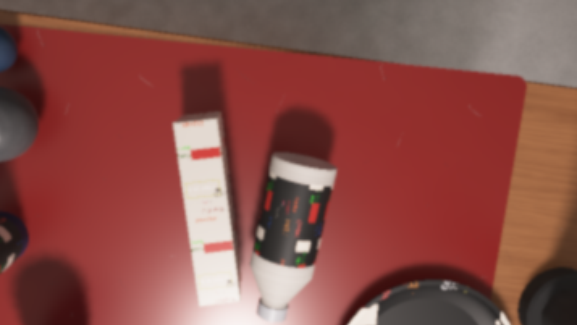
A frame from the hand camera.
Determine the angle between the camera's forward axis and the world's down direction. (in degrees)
Roughly 12 degrees
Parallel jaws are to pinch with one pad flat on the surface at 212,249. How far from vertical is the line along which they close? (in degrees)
Roughly 0 degrees
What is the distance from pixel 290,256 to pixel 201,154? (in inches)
Roughly 5 inches
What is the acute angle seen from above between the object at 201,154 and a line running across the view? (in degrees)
Roughly 84 degrees
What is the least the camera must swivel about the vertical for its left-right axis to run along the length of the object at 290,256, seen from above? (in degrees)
Roughly 78 degrees
